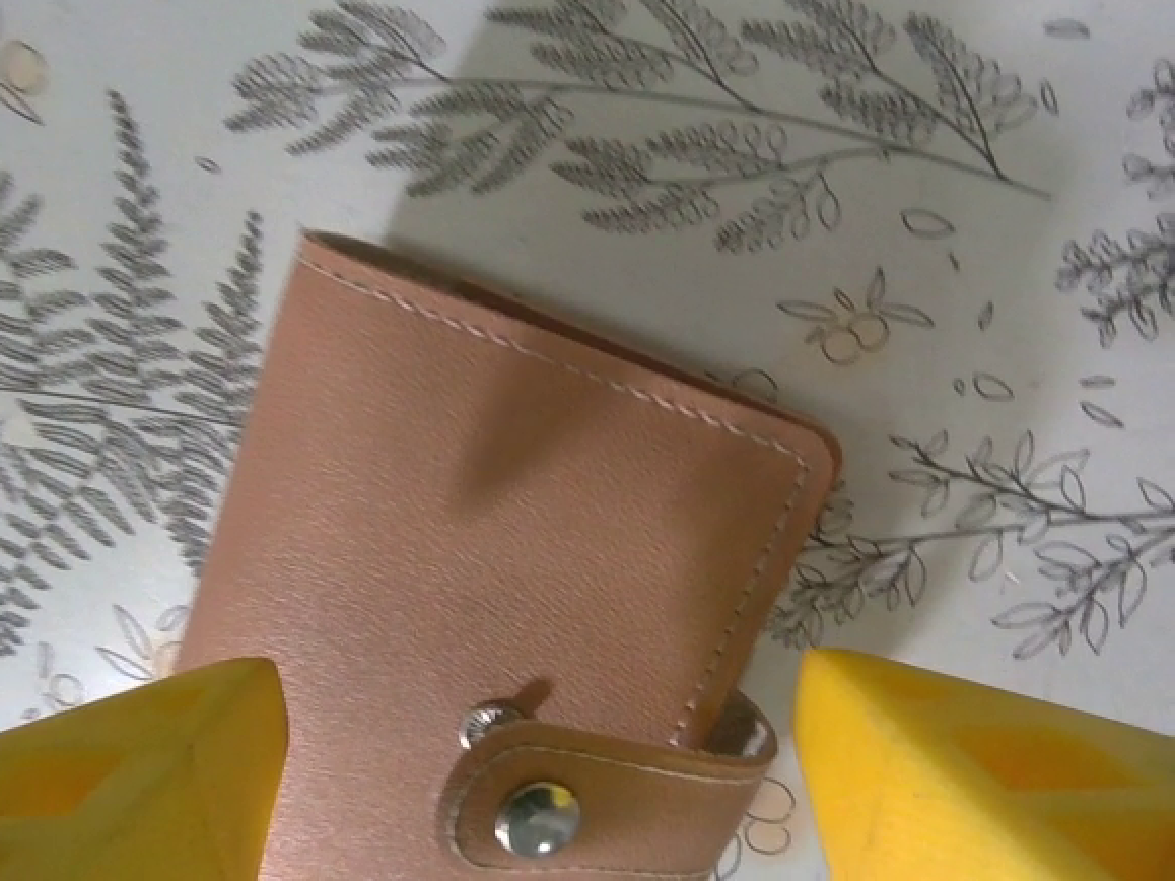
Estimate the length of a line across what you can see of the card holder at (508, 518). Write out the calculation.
True size ≈ 7.3 cm
Edge pixels: (216, 534), (736, 686)
Size in pixels = sqrt((736 - 216)^2 + (686 - 534)^2) = 542 px
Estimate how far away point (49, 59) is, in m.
0.120
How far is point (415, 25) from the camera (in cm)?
10.9
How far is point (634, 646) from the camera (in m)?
0.099
